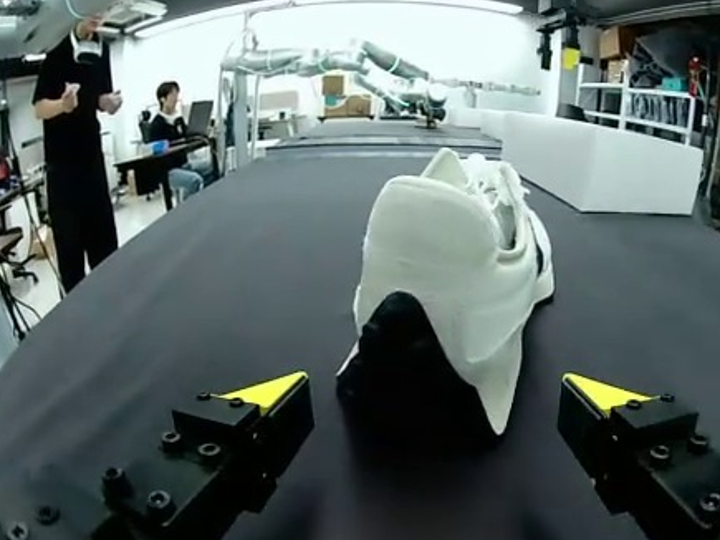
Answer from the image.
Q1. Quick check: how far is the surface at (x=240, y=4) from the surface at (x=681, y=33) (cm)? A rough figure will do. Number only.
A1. 543

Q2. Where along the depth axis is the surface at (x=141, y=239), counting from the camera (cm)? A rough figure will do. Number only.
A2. 42

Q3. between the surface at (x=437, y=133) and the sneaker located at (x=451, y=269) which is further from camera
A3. surface at (x=437, y=133)

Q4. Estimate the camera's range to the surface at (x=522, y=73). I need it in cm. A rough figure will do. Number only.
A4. 391

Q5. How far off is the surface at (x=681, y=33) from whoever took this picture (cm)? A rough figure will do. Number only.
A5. 159

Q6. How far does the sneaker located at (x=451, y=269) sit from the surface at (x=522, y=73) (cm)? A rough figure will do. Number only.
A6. 515

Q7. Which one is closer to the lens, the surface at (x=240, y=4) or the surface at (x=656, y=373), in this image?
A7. surface at (x=656, y=373)

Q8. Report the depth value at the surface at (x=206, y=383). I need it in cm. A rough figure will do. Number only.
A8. 19

